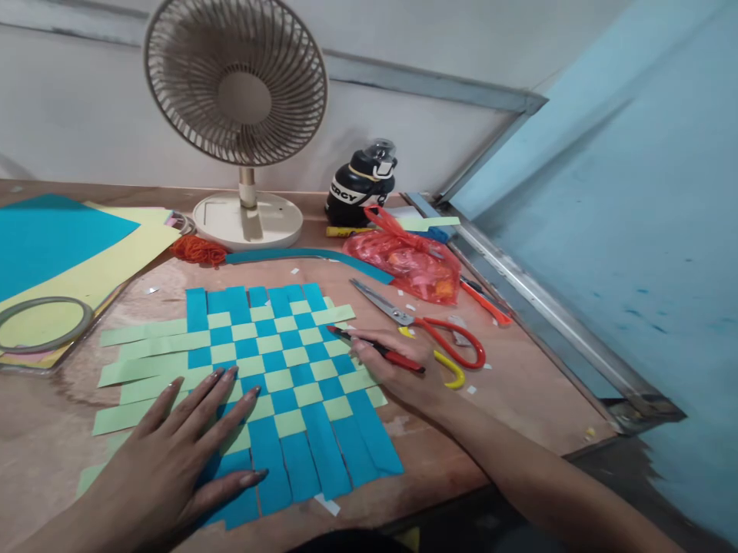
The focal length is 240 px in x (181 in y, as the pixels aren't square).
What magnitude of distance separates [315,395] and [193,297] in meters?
0.231

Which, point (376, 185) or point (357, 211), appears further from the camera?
point (357, 211)

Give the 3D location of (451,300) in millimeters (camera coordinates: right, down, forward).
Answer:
(129, 53, 444)

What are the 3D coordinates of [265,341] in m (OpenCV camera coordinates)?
(-0.134, 0.113, 0.293)

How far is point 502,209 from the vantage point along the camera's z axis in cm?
78.1

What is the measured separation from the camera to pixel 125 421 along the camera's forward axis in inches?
7.43

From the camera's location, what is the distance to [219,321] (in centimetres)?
28.6

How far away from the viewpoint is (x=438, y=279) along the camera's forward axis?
44.6 centimetres

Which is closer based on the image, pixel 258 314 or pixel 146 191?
pixel 258 314

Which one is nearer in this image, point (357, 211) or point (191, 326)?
point (191, 326)

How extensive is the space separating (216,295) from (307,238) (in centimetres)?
21.7

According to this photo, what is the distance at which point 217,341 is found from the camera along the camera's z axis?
0.886ft

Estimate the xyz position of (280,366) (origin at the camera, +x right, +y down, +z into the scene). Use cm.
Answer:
(-10.8, 14.6, 28.0)

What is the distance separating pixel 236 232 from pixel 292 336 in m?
0.235

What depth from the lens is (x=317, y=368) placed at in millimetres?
295

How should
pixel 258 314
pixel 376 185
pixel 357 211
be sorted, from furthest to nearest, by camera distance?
1. pixel 357 211
2. pixel 376 185
3. pixel 258 314

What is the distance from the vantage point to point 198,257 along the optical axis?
0.312 m

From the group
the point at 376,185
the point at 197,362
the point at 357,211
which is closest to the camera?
the point at 197,362

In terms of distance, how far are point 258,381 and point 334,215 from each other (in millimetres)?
399

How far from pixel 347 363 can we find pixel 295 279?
0.176m

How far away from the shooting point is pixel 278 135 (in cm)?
28.5

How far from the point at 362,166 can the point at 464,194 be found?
0.575m

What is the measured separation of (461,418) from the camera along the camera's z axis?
0.269m
